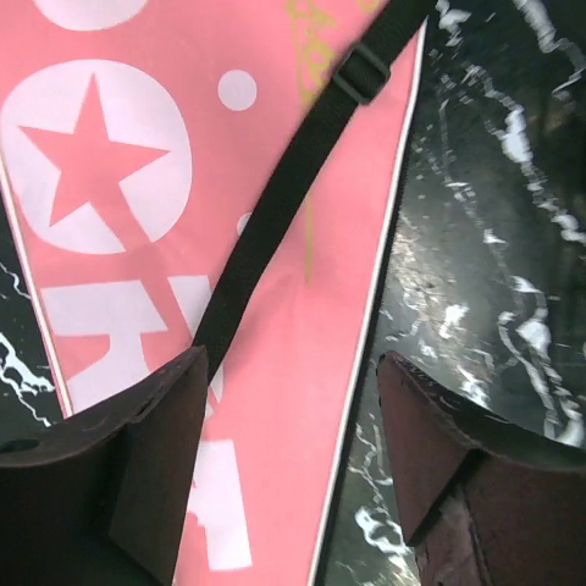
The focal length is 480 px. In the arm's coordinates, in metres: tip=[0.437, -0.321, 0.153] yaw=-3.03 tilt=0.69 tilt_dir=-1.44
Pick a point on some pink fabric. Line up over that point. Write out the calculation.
Pink fabric: at (142, 116)
Where the gripper would land: (295, 303)
Offset right in the image ≈ -0.075 m
Offset up in the image ≈ 0.091 m
Image right, in the arm's axes = (cos(yaw), sin(yaw)) = (cos(-3.03), sin(-3.03)) = (-0.994, -0.111)
Image up, in the arm's axes = (-sin(yaw), cos(yaw)) = (0.111, -0.994)
Move = offset right · image right + offset up · image up = -0.075 · (-0.994, -0.111) + 0.091 · (0.111, -0.994) = (0.085, -0.082) m
Target = tip + move = (0.437, -0.321) + (0.085, -0.082) = (0.522, -0.403) m
Distance to move = √(0.085² + (-0.082)²) = 0.118 m
Lined up before the move (within 0.02 m)? 0.118 ≥ 0.02, so no
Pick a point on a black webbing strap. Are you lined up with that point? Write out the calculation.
Black webbing strap: at (361, 73)
Where the gripper would land: (295, 303)
Offset right in the image ≈ 0.029 m
Offset up in the image ≈ 0.109 m
Image right, in the arm's axes = (cos(yaw), sin(yaw)) = (cos(-3.03), sin(-3.03)) = (-0.994, -0.111)
Image up, in the arm's axes = (-sin(yaw), cos(yaw)) = (0.111, -0.994)
Move = offset right · image right + offset up · image up = 0.029 · (-0.994, -0.111) + 0.109 · (0.111, -0.994) = (-0.017, -0.112) m
Target = tip + move = (0.437, -0.321) + (-0.017, -0.112) = (0.420, -0.433) m
Distance to move = √((-0.017)² + (-0.112)²) = 0.113 m
Lined up (within 0.02 m)? 0.113 ≥ 0.02, so no
